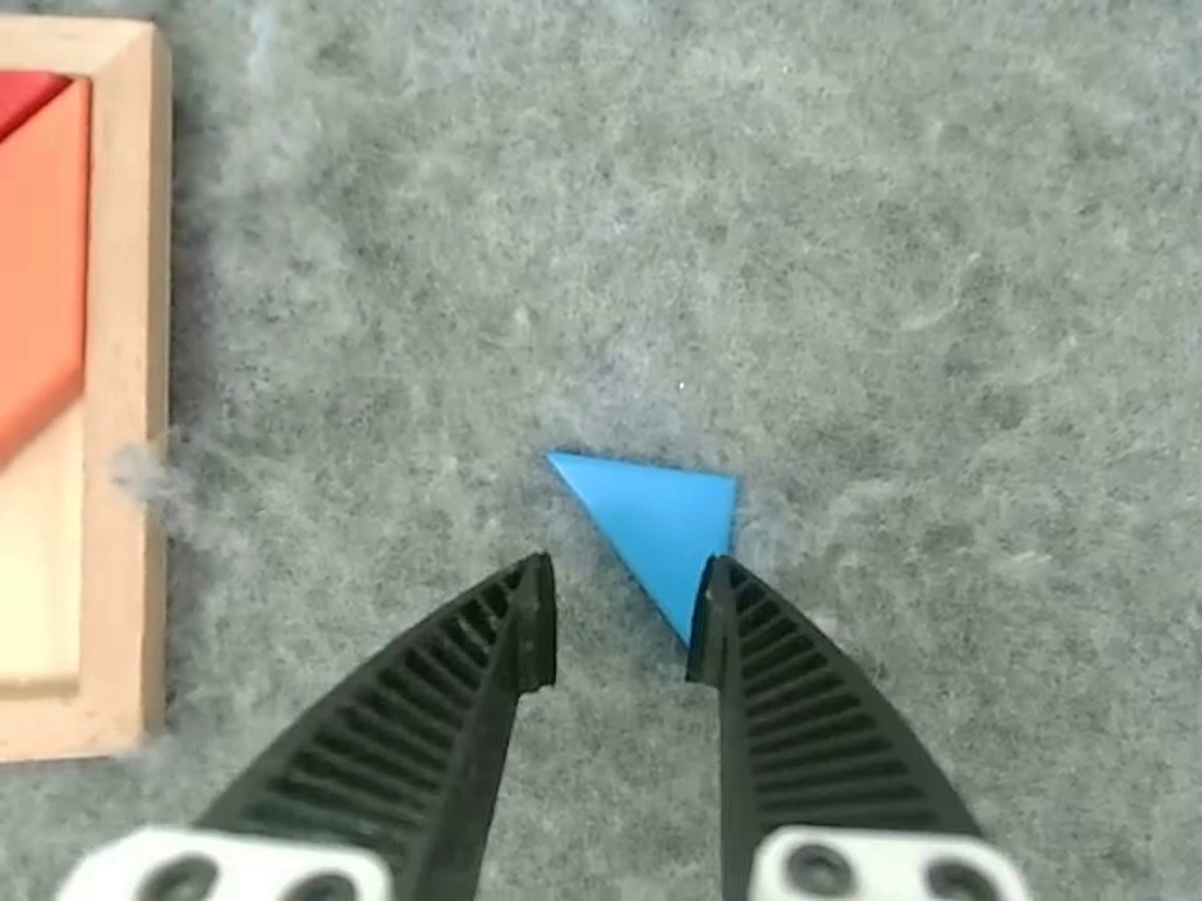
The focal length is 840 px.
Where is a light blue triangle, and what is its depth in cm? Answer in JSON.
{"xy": [658, 511], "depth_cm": 15.0}
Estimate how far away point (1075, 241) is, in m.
0.17
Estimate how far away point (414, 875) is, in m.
0.07
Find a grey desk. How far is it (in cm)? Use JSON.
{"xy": [902, 226], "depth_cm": 17.0}
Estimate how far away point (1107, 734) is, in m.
0.17
